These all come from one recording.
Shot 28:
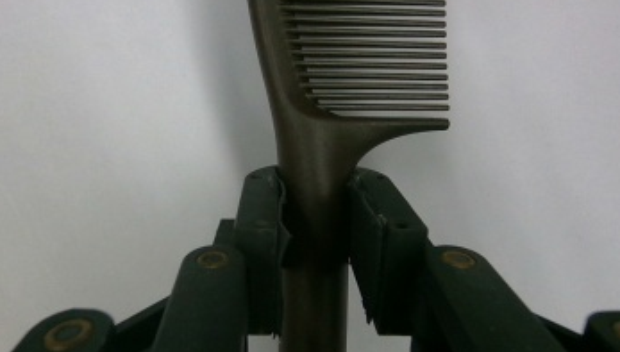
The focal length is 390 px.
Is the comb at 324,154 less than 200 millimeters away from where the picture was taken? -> yes
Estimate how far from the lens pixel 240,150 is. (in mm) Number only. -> 128
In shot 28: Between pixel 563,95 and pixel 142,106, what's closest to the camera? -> pixel 142,106
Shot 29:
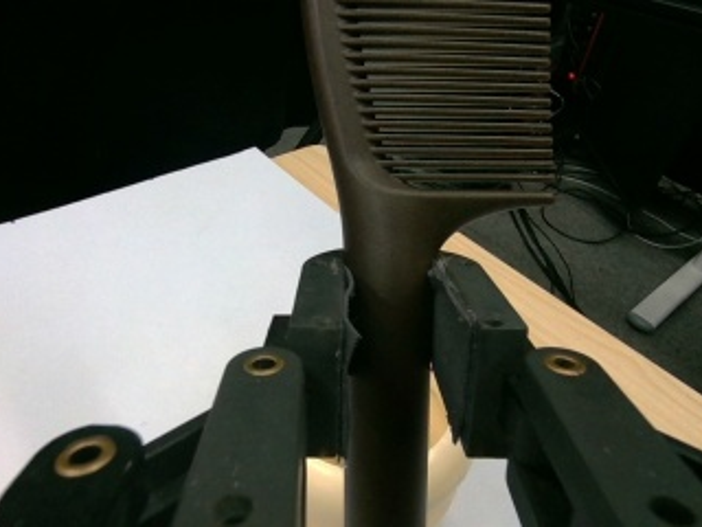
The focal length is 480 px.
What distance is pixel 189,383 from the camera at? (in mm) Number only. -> 308
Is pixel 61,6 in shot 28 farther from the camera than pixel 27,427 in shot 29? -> no
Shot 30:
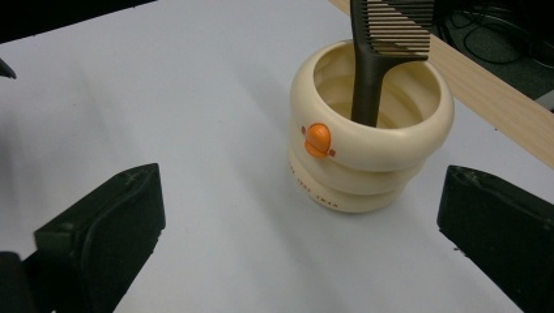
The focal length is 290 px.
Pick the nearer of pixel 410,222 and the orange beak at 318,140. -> orange beak at 318,140
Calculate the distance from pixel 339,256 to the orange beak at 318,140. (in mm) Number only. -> 101
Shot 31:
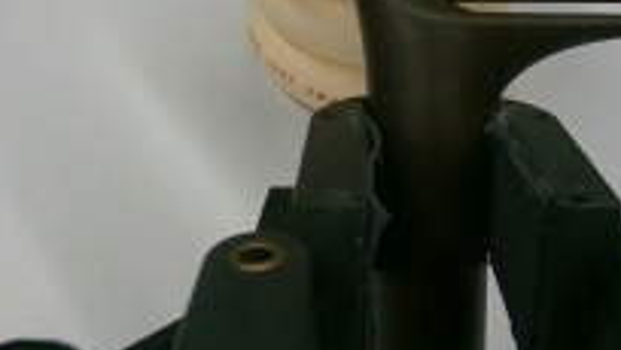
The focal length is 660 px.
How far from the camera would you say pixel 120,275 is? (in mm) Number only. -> 227
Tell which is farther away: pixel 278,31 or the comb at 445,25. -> pixel 278,31
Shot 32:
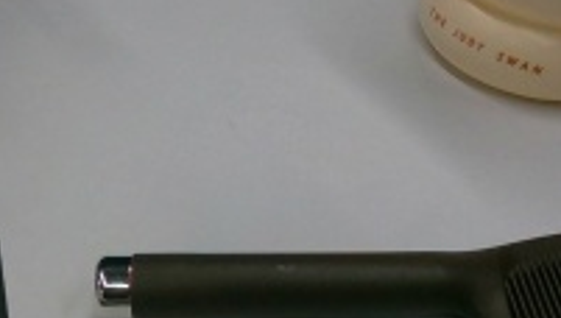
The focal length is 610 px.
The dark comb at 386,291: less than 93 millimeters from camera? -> no
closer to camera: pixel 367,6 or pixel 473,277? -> pixel 473,277
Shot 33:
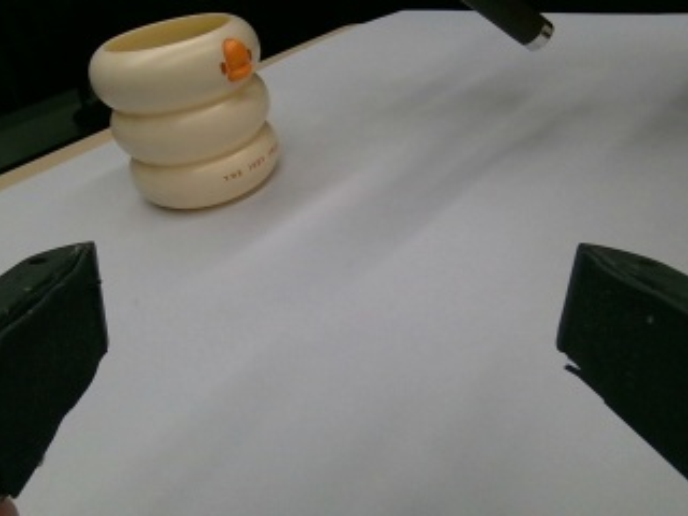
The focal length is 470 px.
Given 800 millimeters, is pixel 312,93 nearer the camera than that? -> yes
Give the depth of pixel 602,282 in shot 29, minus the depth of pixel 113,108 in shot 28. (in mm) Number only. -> 1261
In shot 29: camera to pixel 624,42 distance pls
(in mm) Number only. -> 1465
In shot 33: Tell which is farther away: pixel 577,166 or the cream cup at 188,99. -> pixel 577,166
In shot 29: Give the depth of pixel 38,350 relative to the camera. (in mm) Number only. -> 319
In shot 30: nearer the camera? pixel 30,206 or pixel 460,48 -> pixel 30,206
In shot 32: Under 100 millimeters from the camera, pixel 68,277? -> no
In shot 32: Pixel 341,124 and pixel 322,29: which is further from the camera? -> pixel 322,29
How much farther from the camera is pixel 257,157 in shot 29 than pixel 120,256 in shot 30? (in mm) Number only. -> 455
